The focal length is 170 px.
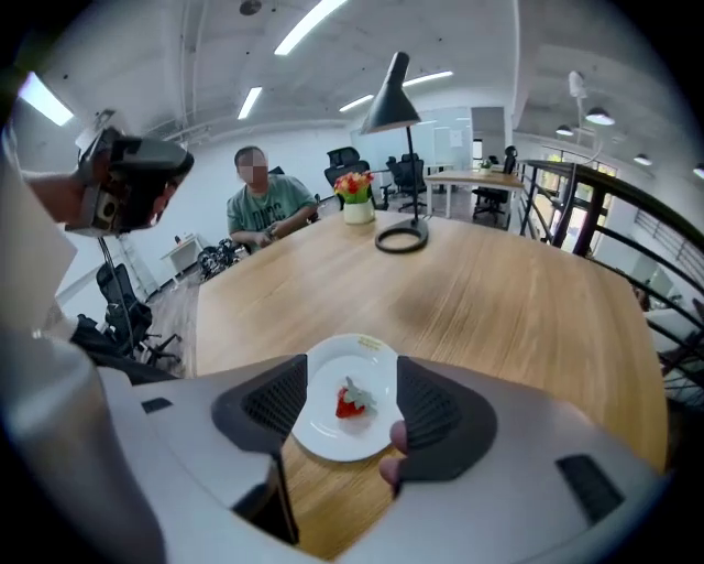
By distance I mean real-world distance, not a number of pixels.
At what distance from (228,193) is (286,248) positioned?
473.6cm

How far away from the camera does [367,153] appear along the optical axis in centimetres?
494.6

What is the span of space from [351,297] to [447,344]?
0.179 metres

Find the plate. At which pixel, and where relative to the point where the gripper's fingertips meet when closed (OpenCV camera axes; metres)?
(363, 348), offset (0.021, 0.043, 0.106)

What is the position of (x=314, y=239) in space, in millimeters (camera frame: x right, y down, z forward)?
(-146, -140, 597)

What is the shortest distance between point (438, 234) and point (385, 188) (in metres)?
1.556

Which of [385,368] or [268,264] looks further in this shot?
[268,264]

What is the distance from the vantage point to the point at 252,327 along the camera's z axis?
0.959 feet

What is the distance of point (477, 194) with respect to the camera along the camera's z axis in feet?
7.176

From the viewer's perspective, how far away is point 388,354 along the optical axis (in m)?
0.197

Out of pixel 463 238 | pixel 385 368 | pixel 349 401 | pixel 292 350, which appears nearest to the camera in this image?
pixel 349 401

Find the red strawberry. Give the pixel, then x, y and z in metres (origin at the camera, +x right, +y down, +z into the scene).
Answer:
(349,405), at (-0.005, 0.143, 0.157)

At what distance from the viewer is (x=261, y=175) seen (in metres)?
0.864

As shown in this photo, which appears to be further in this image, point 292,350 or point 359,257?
point 359,257

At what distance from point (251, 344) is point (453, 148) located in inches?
214.51

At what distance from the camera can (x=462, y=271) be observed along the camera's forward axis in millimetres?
303

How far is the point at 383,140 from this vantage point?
426.2 centimetres

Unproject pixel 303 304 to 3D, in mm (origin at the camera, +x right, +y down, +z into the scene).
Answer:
(-100, 54, 319)

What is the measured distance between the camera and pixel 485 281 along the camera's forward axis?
10.46 inches
